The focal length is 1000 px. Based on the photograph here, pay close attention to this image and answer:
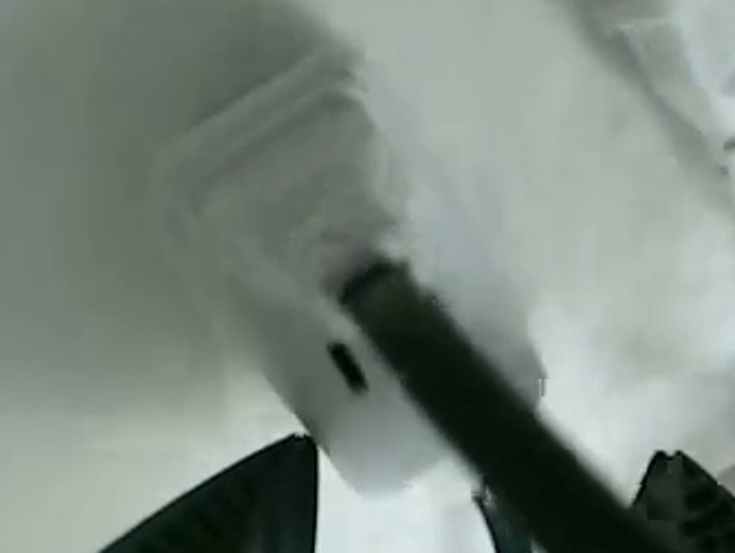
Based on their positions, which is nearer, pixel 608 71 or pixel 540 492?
pixel 540 492

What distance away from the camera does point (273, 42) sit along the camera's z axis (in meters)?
0.12

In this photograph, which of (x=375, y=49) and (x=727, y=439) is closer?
(x=375, y=49)

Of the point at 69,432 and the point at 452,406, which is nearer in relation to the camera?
the point at 452,406

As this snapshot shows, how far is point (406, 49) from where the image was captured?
0.417 feet

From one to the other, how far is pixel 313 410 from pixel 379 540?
0.117ft

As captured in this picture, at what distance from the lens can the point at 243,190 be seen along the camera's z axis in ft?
0.38

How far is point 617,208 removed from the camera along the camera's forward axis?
13.7cm

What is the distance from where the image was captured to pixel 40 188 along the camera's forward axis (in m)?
0.13

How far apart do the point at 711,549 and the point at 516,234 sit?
0.05 m

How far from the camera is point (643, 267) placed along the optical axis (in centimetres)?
14.0

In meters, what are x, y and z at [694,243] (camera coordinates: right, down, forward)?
(0.046, -0.005, 0.140)

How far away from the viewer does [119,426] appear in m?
0.14

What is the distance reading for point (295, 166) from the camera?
0.11 meters

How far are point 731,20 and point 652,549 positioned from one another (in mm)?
69

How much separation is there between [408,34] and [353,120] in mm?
20

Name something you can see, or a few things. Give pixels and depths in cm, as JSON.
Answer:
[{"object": "white corded block", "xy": [280, 217], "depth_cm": 11.3}]

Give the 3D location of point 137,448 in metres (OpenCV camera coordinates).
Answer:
(-0.032, 0.024, 0.140)
